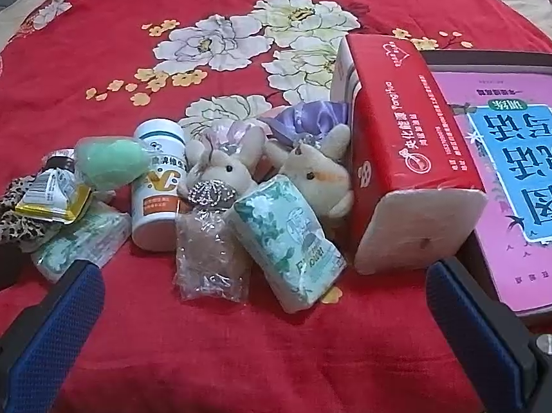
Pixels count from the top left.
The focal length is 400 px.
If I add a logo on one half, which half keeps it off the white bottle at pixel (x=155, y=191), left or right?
Right
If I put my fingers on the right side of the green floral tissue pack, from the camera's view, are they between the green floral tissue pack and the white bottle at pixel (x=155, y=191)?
No
